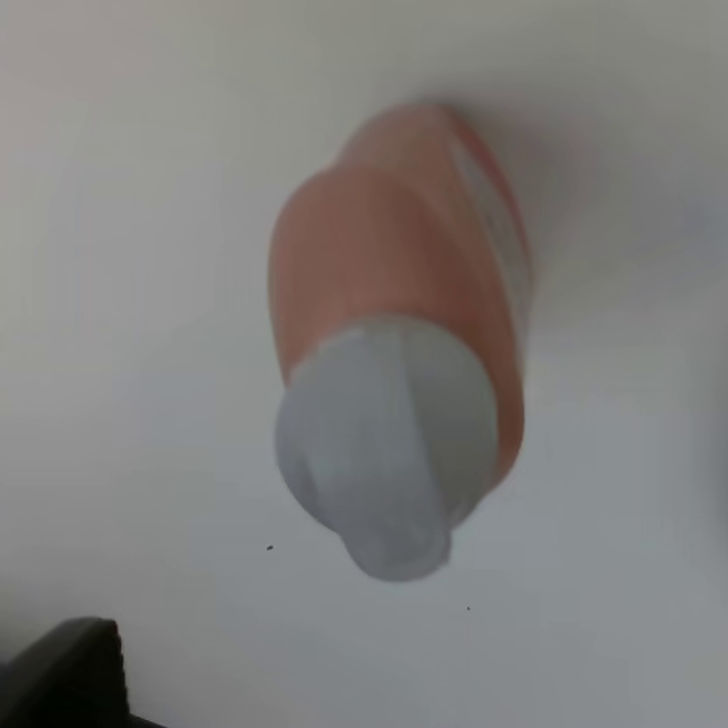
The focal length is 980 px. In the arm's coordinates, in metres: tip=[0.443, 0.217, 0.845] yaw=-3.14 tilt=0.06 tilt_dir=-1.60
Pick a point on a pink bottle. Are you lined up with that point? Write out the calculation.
Pink bottle: at (402, 279)
Spot straight below the gripper: (441, 351)
Offset right in the picture ≈ -0.008 m
Offset up in the picture ≈ 0.035 m
Picture right, in the arm's axes = (cos(yaw), sin(yaw)) = (cos(-3.14), sin(-3.14)) = (-1.000, -0.002)
Picture up, in the arm's axes = (-sin(yaw), cos(yaw)) = (0.002, -1.000)
Move = offset right × picture right + offset up × picture up = -0.008 × (-1.000, -0.002) + 0.035 × (0.002, -1.000) = (0.008, -0.035) m
Target = tip + move = (0.443, 0.217) + (0.008, -0.035) = (0.451, 0.182) m
Length of the move = √(0.008² + (-0.035)²) = 0.036 m
Lined up (within 0.02 m)? 0.036 ≥ 0.02, so no
